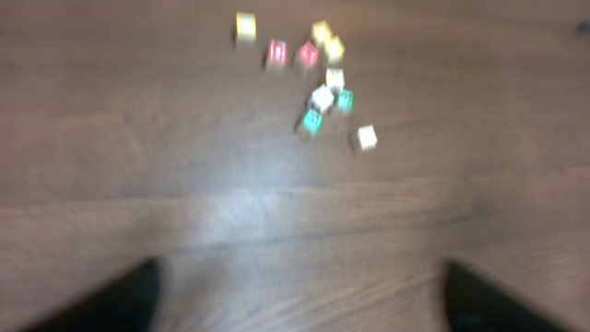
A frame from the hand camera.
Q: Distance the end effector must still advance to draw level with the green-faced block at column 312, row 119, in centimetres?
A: Approx. 38.7 centimetres.
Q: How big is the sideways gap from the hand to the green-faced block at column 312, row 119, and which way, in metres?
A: It comes to 0.025 metres to the right.
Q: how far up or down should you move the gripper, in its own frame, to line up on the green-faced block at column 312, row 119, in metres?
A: It's 0.069 metres down.
